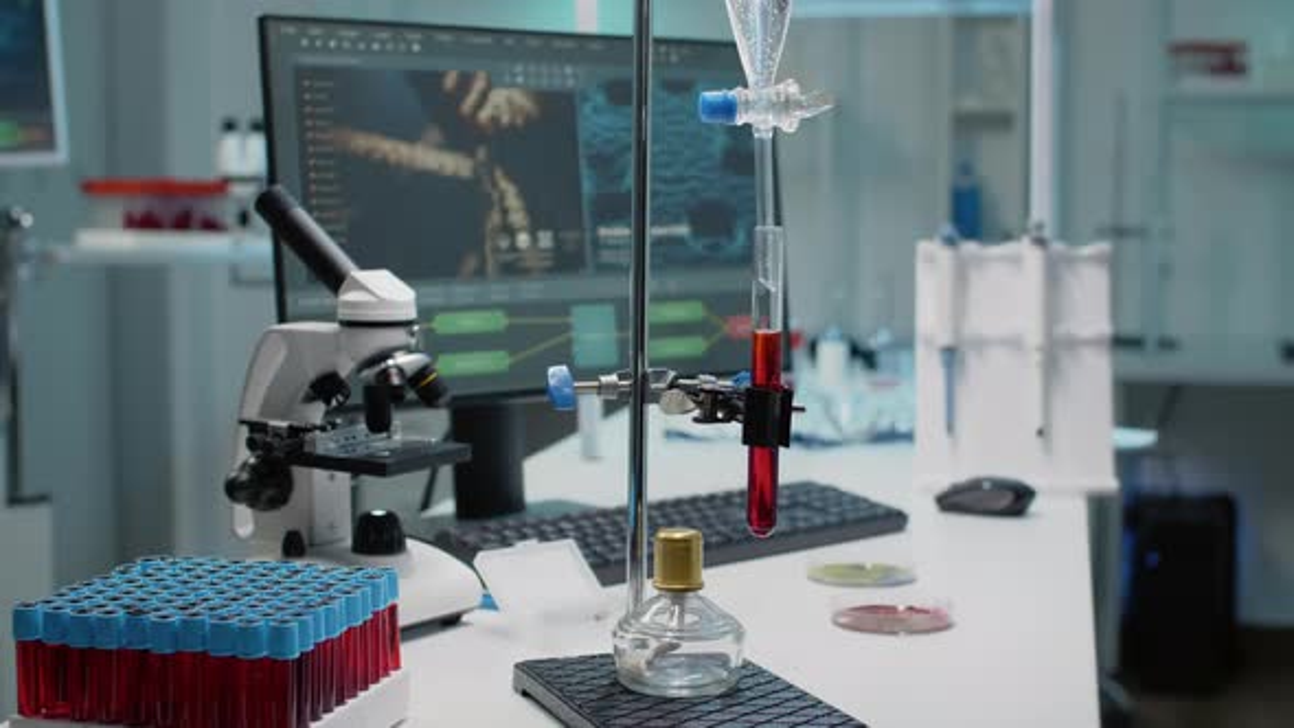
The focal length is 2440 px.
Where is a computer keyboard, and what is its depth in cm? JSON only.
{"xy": [705, 514], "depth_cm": 214.6}
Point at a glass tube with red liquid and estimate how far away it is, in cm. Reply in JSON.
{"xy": [766, 371], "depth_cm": 161.3}
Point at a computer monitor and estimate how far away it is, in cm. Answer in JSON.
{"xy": [512, 202], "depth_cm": 217.2}
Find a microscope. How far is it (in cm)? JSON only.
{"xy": [334, 446], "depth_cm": 180.4}
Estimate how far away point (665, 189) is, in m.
2.297
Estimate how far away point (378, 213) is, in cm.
207.7
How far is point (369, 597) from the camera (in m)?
1.585
